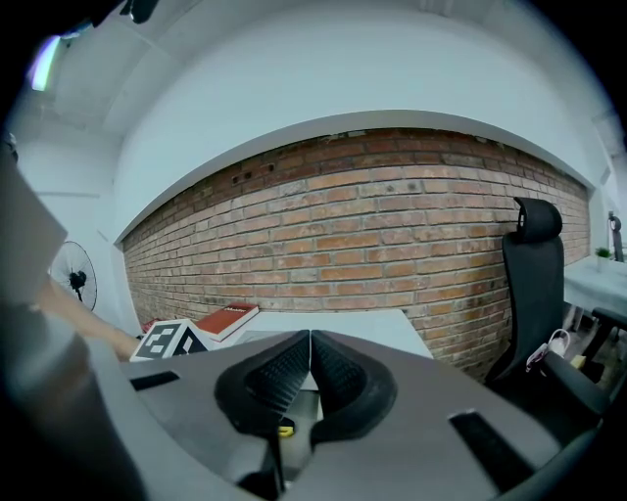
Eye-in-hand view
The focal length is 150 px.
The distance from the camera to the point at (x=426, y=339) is 46.8 cm.
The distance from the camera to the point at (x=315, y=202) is 52.1 cm.
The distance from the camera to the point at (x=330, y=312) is 54.7 cm.
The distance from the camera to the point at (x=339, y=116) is 35.4 cm.
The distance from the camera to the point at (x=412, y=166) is 43.0 cm.
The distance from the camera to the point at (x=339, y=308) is 53.9 cm.
